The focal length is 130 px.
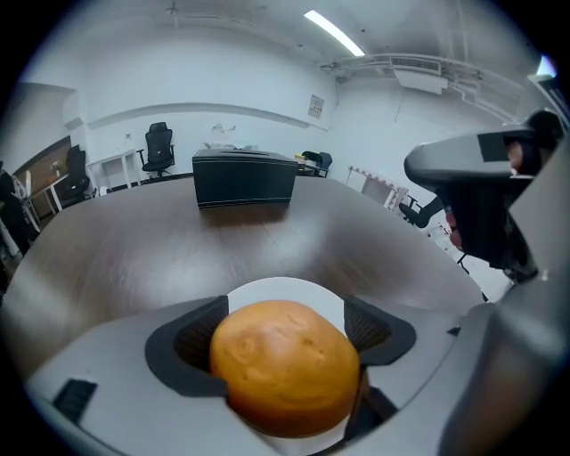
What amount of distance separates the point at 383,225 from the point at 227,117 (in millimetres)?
3460

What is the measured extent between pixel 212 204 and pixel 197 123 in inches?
127.65

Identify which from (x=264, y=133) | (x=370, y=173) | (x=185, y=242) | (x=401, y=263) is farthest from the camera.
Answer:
(x=264, y=133)

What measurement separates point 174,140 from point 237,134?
1384 millimetres

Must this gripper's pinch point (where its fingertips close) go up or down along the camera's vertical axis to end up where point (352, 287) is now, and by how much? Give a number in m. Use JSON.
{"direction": "down", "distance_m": 0.025}

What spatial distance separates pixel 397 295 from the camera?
0.520 feet

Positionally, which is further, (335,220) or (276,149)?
(276,149)

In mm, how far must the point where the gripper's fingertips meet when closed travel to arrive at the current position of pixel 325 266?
87

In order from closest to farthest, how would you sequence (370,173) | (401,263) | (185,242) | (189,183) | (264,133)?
(185,242)
(401,263)
(189,183)
(370,173)
(264,133)

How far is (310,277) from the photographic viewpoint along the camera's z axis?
0.165 m

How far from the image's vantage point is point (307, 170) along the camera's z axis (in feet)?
8.004

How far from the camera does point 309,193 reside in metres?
0.418

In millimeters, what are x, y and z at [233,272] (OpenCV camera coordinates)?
(-65, 52, 152)

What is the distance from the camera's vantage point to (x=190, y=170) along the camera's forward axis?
2.515 metres

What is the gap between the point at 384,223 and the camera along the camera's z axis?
1.172ft

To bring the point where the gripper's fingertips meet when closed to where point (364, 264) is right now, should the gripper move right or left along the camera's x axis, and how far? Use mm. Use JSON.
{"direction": "right", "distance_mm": 119}

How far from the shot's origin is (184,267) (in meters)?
0.139

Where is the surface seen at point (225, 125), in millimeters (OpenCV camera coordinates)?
(-1346, -2268, 2367)

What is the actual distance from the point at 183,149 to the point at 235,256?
3.390m

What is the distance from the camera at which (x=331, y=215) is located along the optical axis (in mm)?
317

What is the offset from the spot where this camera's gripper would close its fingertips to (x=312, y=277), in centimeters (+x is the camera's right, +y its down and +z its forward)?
(2.4, 0.9, 5.6)

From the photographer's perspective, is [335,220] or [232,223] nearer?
[232,223]

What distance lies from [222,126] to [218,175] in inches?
97.00

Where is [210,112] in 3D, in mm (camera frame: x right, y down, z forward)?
(-1581, -2396, 2038)

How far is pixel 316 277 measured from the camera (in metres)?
0.167

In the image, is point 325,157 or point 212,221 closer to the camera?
point 212,221

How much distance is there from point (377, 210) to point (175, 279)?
22.26 inches
